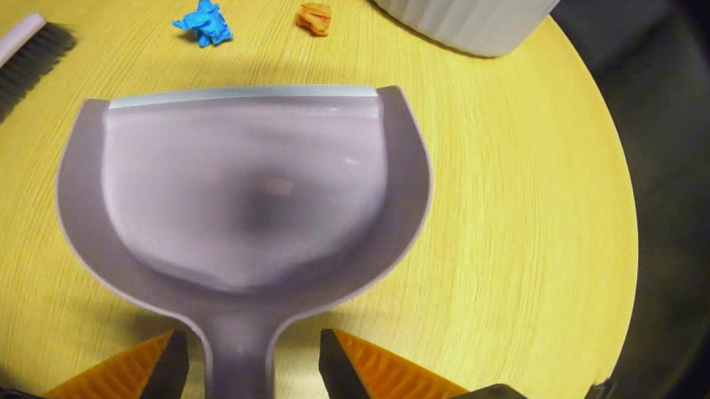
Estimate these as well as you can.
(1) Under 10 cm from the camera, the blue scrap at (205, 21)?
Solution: no
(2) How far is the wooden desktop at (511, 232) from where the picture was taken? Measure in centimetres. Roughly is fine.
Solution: approximately 23 cm
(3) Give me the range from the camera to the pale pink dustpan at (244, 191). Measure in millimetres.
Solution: approximately 177 mm
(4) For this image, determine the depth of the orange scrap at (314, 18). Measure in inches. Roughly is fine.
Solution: approximately 9 in
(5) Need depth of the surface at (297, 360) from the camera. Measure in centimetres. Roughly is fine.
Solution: approximately 16 cm
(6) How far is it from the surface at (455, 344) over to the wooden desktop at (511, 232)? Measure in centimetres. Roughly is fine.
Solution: approximately 10 cm
